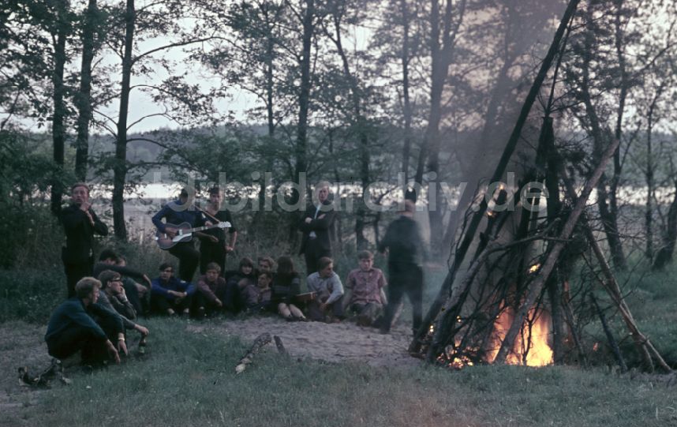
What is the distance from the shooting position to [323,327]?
11.8 m

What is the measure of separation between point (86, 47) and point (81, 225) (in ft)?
18.6

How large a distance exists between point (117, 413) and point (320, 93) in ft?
46.2

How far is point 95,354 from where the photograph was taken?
9246mm

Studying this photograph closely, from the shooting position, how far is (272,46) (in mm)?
19882

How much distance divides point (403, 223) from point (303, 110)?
938 cm

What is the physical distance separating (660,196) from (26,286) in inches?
545

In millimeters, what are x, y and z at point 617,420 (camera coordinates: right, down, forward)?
(2143, 1588, 6744)

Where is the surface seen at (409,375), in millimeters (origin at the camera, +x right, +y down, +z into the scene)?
(674, 1542, 8407)

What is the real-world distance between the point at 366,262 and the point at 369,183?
9027 millimetres

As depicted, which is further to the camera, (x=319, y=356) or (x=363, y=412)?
(x=319, y=356)

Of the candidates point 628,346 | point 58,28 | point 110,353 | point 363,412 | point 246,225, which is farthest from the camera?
point 246,225

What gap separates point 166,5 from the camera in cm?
1822

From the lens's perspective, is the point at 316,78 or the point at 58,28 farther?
the point at 316,78

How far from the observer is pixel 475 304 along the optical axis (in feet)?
33.8

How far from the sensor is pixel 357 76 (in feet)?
73.7

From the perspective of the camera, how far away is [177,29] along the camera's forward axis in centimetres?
1844

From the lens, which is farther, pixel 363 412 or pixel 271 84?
pixel 271 84

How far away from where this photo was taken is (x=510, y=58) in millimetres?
18809

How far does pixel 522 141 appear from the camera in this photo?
10.4 meters

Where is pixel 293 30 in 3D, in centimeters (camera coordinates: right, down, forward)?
(-108, -436, 2101)

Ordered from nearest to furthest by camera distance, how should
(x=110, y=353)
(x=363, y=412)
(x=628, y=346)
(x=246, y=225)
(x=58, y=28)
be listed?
1. (x=363, y=412)
2. (x=110, y=353)
3. (x=628, y=346)
4. (x=58, y=28)
5. (x=246, y=225)

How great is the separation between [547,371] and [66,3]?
33.6 feet
